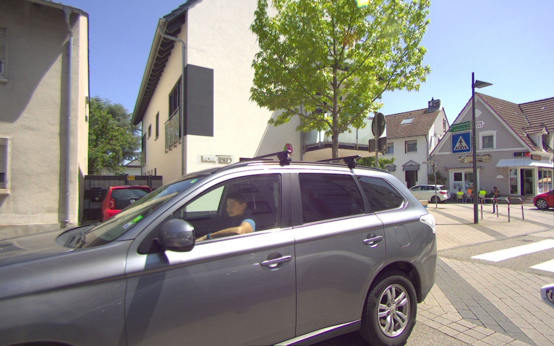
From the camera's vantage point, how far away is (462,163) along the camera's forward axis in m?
25.7

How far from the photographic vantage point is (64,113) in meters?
7.75

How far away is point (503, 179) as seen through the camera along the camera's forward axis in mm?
23839

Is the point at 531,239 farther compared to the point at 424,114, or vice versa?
the point at 424,114

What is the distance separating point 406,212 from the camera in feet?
9.28

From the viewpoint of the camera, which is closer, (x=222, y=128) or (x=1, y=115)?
(x=1, y=115)

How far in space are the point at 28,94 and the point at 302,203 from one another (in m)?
8.63

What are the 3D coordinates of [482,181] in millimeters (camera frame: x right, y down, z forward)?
(17783, 566, 24831)

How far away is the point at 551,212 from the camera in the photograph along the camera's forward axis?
1311cm

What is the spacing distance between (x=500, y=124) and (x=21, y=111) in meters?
30.5

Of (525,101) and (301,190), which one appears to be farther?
(525,101)

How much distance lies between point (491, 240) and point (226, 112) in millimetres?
8767

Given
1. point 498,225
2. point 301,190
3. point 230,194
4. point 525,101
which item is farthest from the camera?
point 525,101

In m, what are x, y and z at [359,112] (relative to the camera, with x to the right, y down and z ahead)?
(1.90, -1.42, 6.70)

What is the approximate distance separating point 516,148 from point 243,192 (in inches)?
1143

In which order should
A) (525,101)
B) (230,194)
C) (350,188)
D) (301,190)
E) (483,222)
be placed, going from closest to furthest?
(230,194) < (301,190) < (350,188) < (483,222) < (525,101)

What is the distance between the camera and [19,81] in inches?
289

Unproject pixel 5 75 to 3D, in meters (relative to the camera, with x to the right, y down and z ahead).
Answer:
(-6.94, -2.44, 7.21)

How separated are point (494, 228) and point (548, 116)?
2421cm

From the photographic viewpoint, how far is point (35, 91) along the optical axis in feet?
24.6

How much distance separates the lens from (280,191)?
313 cm

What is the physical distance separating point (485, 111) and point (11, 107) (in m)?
30.5

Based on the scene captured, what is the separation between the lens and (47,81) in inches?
302
